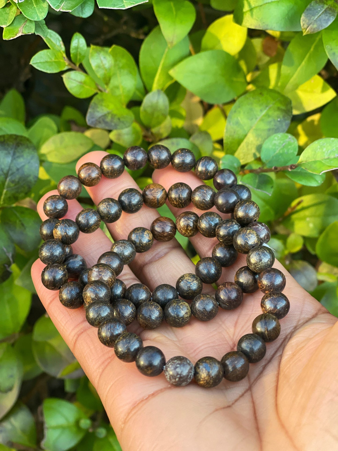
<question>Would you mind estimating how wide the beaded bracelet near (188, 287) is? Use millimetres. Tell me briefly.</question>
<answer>64 mm or so.</answer>
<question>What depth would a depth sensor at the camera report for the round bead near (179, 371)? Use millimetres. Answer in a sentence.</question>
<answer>I'd estimate 159 mm.</answer>
